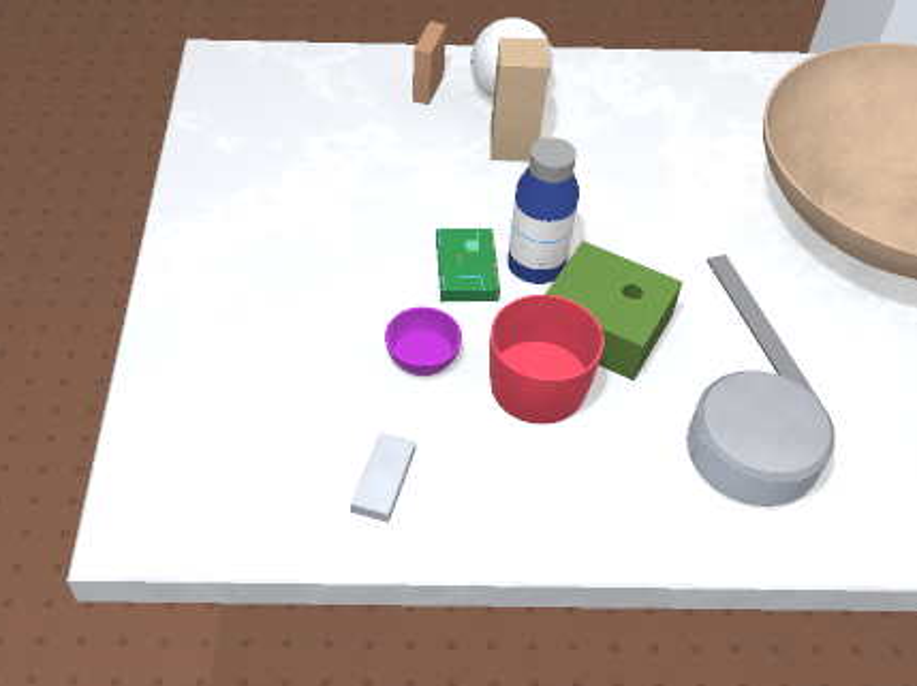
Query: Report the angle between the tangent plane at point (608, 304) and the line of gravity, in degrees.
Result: About 90°
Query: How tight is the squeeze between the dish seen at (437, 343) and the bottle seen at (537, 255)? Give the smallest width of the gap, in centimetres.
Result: About 7.4 centimeters
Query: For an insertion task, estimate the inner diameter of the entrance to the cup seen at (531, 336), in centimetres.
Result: About 6.8 centimeters
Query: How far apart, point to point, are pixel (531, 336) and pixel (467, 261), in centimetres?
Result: About 8.1 centimeters
